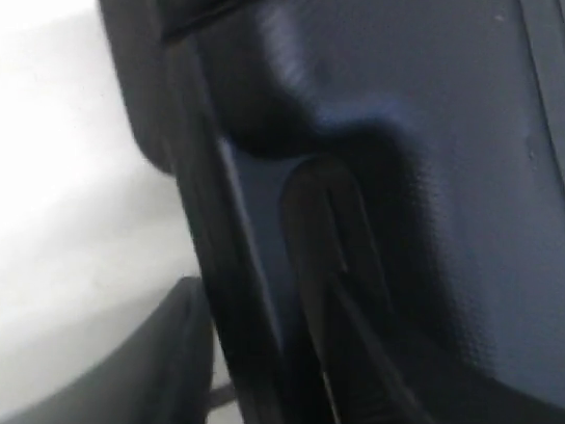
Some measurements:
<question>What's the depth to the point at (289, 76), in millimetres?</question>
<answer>About 78 mm.</answer>
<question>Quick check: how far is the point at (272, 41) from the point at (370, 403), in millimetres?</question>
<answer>About 61 mm.</answer>
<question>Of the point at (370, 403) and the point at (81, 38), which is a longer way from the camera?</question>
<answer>The point at (81, 38).</answer>
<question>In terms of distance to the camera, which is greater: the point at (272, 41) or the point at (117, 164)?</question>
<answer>The point at (117, 164).</answer>
